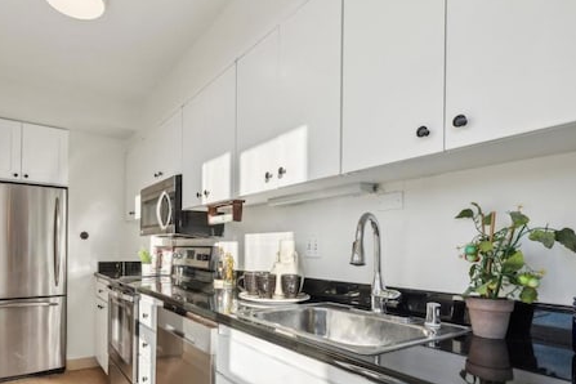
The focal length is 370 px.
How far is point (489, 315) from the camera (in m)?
1.121
